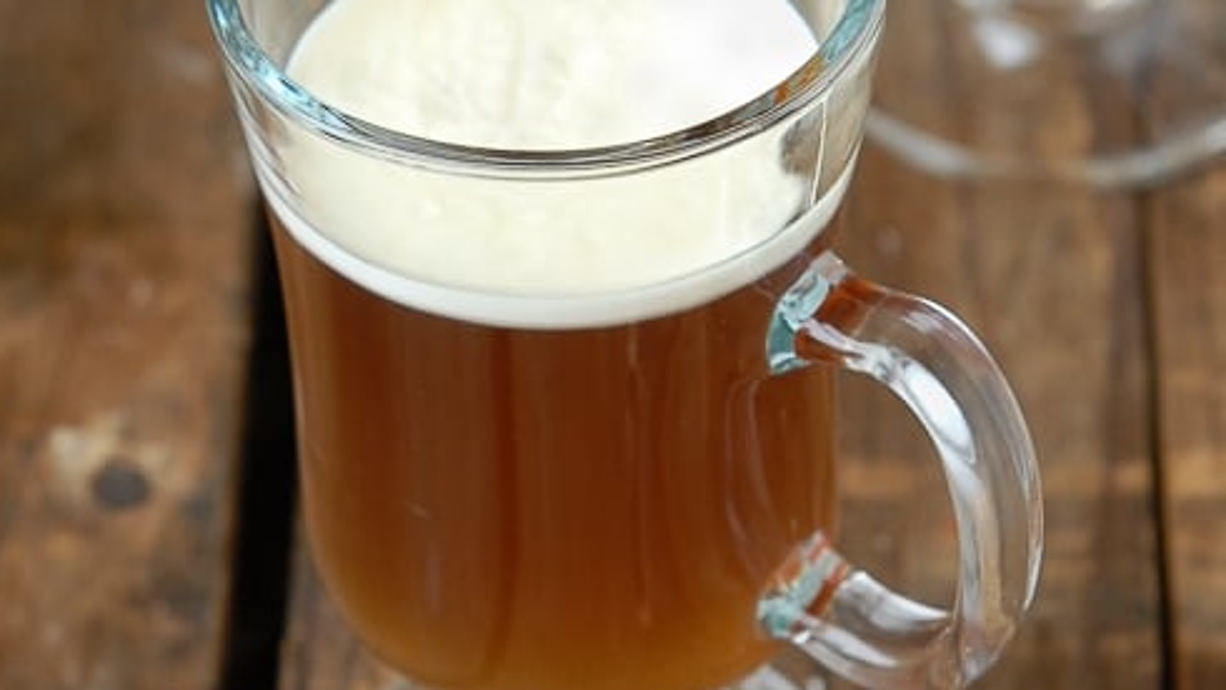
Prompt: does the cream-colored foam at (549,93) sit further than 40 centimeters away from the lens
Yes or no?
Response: yes

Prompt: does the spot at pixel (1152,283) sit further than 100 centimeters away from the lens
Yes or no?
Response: no

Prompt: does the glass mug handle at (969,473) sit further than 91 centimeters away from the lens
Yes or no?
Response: no

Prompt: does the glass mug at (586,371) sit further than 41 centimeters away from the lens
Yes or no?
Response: yes

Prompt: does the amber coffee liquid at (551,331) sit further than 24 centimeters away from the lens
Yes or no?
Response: yes

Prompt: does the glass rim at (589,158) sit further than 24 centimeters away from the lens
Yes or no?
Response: yes

